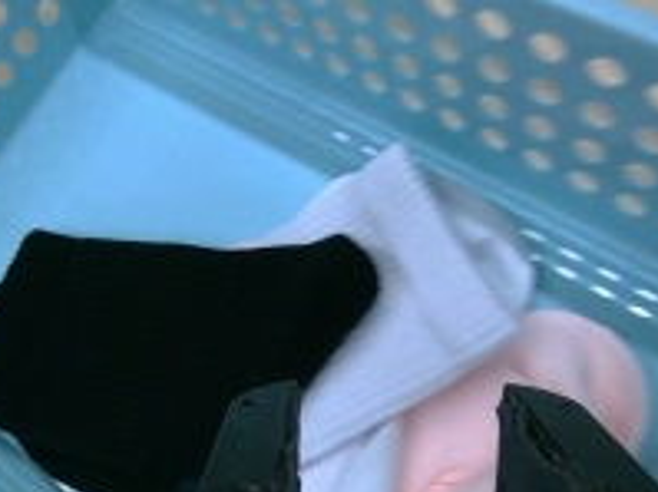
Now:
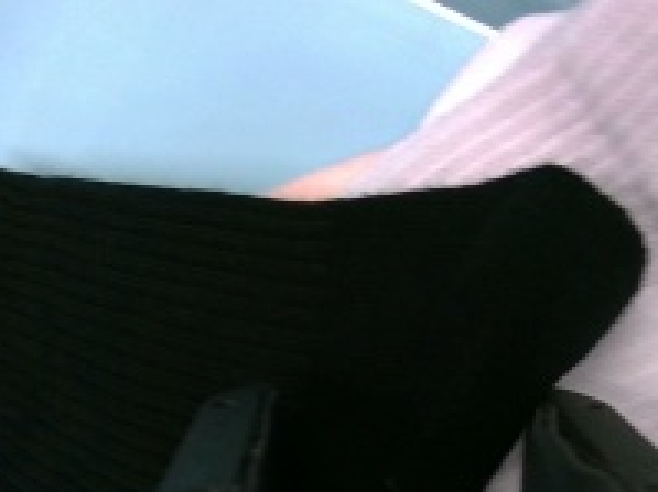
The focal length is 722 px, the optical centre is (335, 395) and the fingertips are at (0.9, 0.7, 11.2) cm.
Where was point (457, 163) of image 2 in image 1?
[304, 236]
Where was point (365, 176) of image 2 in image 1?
[259, 242]
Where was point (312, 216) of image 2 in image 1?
[226, 256]
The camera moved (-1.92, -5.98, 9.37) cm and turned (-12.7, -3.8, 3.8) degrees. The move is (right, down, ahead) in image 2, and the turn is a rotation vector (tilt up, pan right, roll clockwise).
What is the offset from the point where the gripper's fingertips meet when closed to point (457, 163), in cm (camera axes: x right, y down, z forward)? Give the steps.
Same point in image 1: (304, 236)
Lens distortion: small
Without the rotation = (304, 236) rotated by (12.7, 3.8, -3.8) degrees = (335, 58)
Disparity in x = 335 − 457 = -122 px
Pixels from centre = 335 − 335 = 0 px
Depth = (focal length × move right − pixels from centre × move ahead) ÷ disparity = (722 × (-1.92) − 0 × 9.37) ÷ (-122) = (-1386.24 − 0) ÷ (-122) = -1386.24 ÷ (-122) = 11.4 cm
Right of the camera = (x − centre x) × depth ÷ focal length = (457 − 335) × 11.4 ÷ 722 = 1.9 cm
Down from the camera = (y − centre y) × depth ÷ focal length = (163 − 395) × 11.4 ÷ 722 = -3.7 cm
From the fingertips = (right, down, depth) − fingertips = (1.9, -3.7, 11.4) − (0.9, 0.7, 11.2) = (1.0, -4.4, 0.2) cm
Would the fingertips close on that exact spot? no
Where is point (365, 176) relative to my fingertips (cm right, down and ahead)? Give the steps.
Same point in image 1: (259, 242)
Lens distortion: small
Without the rotation = (259, 242) rotated by (12.7, 3.8, -3.8) degrees = (287, 69)
Disparity in y = 69 − 176 = -107 px
Pixels from centre = 69 − 395 = -326 px
Depth = (focal length × move down − pixels from centre × move ahead) ÷ disparity = (722 × (-5.98) − (-326) × 9.37) ÷ (-107) = (-4317.56 − (-3054.62)) ÷ (-107) = -1262.94 ÷ (-107) = 11.8 cm
Right of the camera = (x − centre x) × depth ÷ focal length = (365 − 335) × 11.8 ÷ 722 = 0.5 cm
Down from the camera = (y − centre y) × depth ÷ focal length = (176 − 395) × 11.8 ÷ 722 = -3.6 cm
From the fingertips = (right, down, depth) − fingertips = (0.5, -3.6, 11.8) − (0.9, 0.7, 11.2) = (-0.4, -4.3, 0.6) cm
Would the fingertips close on that exact spot? no
